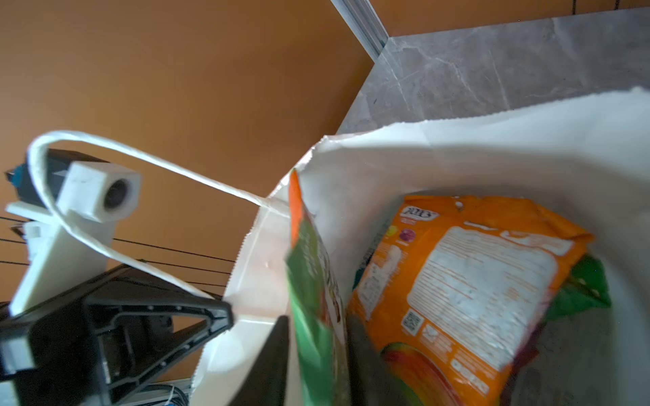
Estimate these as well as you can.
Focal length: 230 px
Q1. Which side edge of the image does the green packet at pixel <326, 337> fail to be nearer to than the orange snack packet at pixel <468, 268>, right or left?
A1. Right.

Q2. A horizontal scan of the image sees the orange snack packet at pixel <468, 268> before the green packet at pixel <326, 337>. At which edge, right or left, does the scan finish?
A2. Left.

